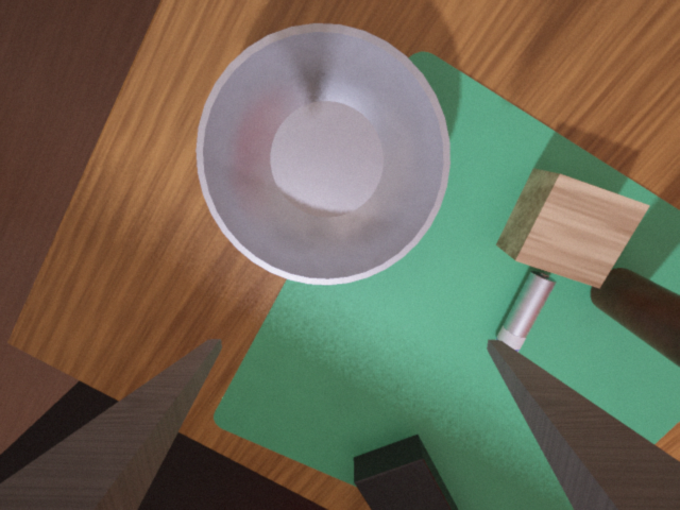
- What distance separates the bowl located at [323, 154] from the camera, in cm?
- Somewhere near 19.8 centimeters.
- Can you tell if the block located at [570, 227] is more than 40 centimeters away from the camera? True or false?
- false
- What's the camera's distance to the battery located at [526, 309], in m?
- The camera is 0.215 meters from the battery located at [526, 309].
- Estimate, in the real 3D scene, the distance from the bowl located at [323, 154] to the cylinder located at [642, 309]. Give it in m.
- roughly 0.179 meters
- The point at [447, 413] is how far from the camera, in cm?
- About 25.6 centimeters from the camera.
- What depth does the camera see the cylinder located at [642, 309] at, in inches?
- 7.3 inches, roughly.
